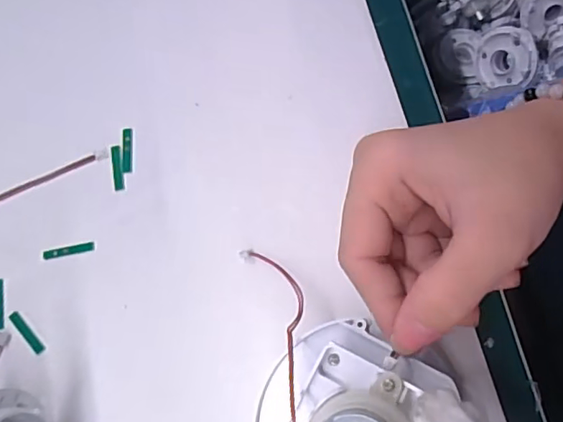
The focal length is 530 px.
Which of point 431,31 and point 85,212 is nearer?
point 85,212

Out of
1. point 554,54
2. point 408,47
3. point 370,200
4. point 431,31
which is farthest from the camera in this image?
point 431,31

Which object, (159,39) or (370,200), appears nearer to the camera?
(370,200)

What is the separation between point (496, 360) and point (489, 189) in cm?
9.1

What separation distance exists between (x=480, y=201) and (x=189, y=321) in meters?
0.145

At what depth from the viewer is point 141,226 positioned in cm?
25.9

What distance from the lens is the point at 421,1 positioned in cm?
57.4

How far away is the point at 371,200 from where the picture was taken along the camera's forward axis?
171 mm

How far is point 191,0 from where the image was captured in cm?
27.1

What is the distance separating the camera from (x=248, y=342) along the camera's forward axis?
24.1cm

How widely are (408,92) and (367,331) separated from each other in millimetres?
118

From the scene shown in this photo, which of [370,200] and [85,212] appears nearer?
[370,200]

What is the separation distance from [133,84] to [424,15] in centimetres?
41.4

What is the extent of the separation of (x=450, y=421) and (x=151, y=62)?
0.211 m

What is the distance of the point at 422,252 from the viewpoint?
196 millimetres

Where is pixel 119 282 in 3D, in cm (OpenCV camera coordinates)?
(-6.8, 3.1, 25.5)

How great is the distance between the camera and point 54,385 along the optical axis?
0.245 metres

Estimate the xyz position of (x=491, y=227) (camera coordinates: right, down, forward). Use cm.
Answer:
(6.3, 0.5, 15.1)

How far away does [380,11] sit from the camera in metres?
0.257

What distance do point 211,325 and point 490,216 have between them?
140mm

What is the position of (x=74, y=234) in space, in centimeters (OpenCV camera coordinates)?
(-8.8, 1.0, 26.0)

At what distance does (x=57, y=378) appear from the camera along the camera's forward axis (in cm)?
24.6

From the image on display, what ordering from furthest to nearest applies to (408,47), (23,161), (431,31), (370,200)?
(431,31) > (23,161) > (408,47) > (370,200)
